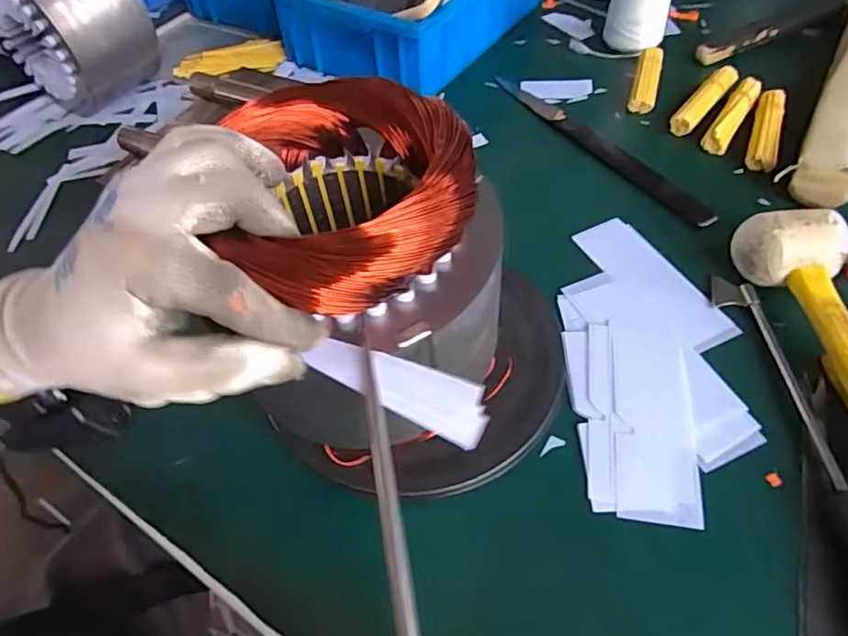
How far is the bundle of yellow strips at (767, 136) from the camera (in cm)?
48.2
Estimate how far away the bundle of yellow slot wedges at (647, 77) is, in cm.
55.0
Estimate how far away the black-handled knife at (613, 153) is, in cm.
50.8
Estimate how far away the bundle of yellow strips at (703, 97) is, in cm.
51.9
